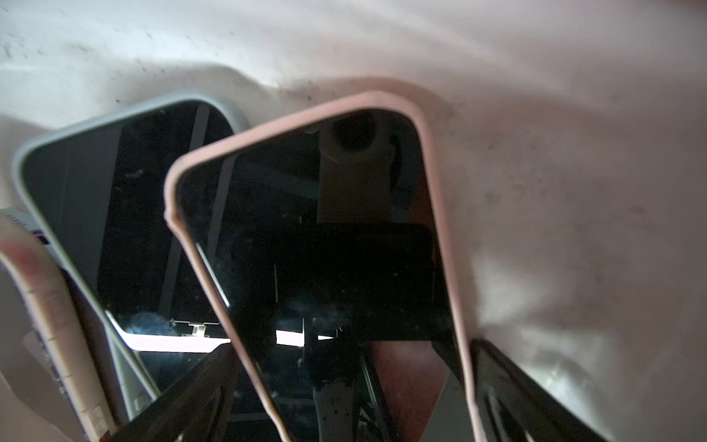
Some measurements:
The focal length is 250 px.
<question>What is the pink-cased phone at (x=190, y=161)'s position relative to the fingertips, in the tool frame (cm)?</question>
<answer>left 4.7 cm, then up 6.9 cm, then forward 0.8 cm</answer>
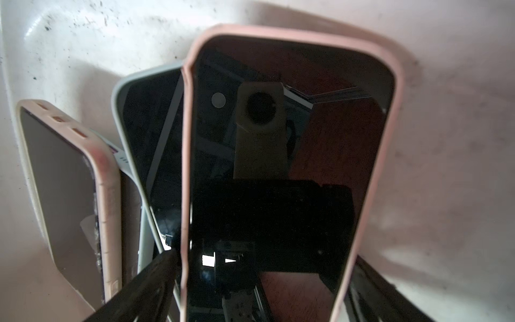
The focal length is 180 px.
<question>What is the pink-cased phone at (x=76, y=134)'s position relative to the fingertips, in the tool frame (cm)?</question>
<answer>left 9.5 cm, then up 5.6 cm, then forward 2.7 cm</answer>
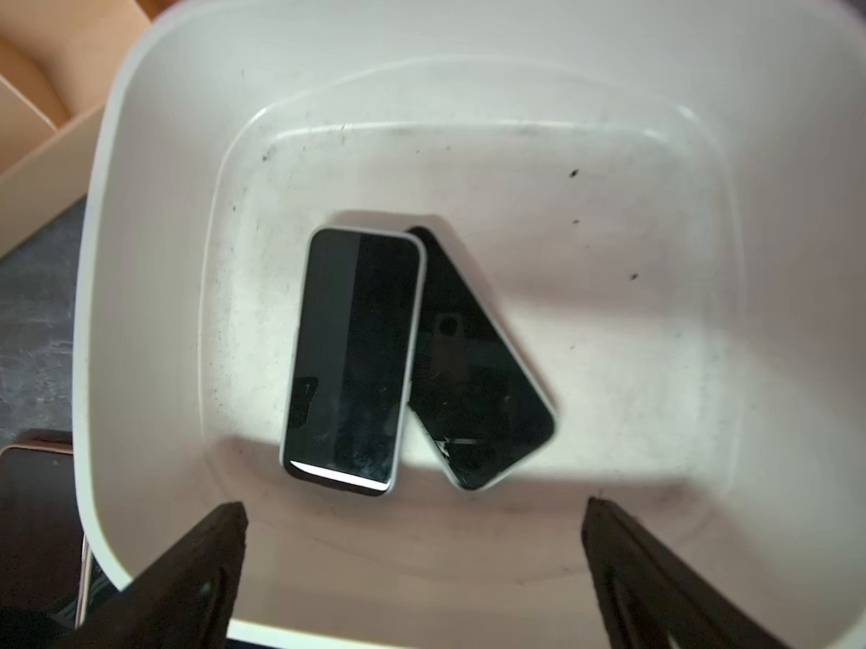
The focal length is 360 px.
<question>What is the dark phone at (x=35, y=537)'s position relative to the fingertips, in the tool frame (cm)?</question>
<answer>left 25.5 cm, then down 14.5 cm, then forward 9.4 cm</answer>
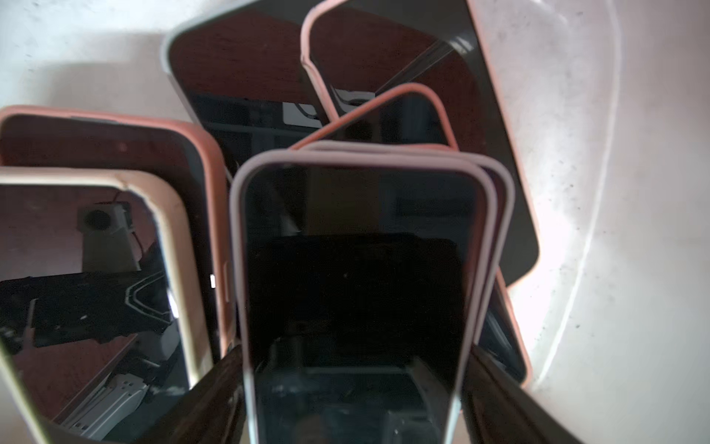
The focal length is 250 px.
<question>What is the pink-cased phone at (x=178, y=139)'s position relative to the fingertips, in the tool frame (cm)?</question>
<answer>left 5.8 cm, then up 7.3 cm, then forward 2.2 cm</answer>
